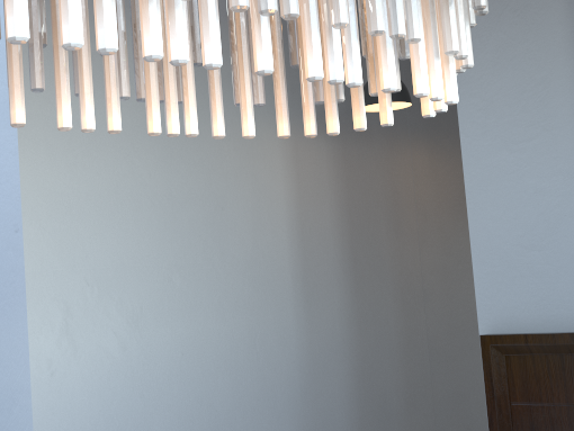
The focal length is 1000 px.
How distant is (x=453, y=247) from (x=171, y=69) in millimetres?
6622

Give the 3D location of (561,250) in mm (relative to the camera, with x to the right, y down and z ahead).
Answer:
(1216, 153, 4521)

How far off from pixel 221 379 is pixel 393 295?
179 centimetres

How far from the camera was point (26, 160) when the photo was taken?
4355mm

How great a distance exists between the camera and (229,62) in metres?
5.54

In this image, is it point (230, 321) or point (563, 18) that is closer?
point (563, 18)

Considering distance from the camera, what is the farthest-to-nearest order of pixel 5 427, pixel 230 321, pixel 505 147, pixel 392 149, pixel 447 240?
1. pixel 447 240
2. pixel 392 149
3. pixel 230 321
4. pixel 505 147
5. pixel 5 427

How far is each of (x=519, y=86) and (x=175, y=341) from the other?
207cm

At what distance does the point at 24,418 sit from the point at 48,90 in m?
1.46

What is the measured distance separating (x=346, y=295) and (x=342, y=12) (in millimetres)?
5584

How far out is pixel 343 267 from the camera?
6.23 meters

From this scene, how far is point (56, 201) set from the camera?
4.47 metres

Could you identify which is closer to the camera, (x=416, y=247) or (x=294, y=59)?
(x=294, y=59)

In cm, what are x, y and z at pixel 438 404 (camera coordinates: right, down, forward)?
(103, 130, 697)

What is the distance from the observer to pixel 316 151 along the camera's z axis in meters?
6.13

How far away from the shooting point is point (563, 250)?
4515 millimetres

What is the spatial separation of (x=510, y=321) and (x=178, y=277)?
1.63 m

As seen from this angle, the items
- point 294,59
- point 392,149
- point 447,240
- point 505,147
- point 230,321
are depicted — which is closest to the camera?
point 294,59

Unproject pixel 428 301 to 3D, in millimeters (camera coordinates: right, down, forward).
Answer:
(974, 590, 7002)

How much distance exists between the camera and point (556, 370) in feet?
14.8

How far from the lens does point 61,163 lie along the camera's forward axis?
14.8ft

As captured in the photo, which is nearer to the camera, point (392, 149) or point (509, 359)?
point (509, 359)

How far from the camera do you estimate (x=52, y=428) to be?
4332mm
